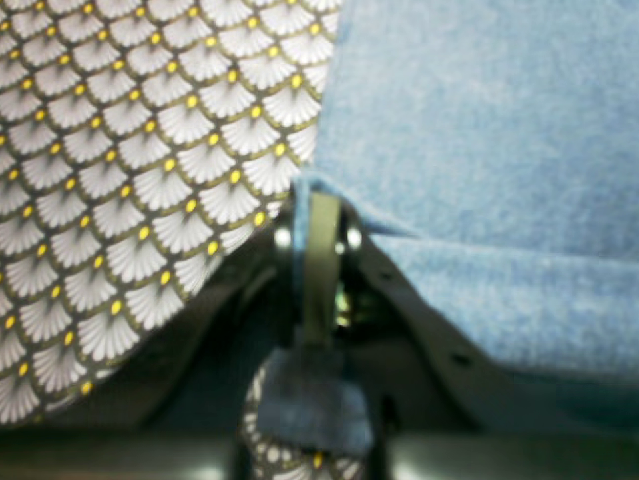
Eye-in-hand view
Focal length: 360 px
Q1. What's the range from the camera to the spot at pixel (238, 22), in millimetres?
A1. Roughly 223 mm

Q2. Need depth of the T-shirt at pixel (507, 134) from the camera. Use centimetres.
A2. Roughly 18.1 cm

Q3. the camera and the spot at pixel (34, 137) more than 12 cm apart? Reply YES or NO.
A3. YES

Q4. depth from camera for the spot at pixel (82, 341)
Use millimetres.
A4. Roughly 182 mm

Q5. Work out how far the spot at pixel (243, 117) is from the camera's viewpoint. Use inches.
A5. Roughly 8.1 in

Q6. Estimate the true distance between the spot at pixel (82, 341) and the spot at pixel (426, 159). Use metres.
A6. Roughly 0.200 m

